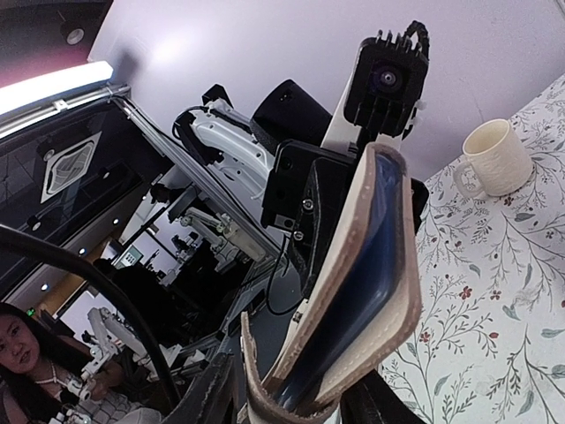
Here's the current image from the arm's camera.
to get to the card holder at x=375, y=227, which way does the gripper go and how far on each axis
(Unit: centimetres) Roughly is fine. Use a full sentence. -> For the tool tip to get to the card holder at x=375, y=227, move it 2 cm to the right, 6 cm up and 1 cm back.
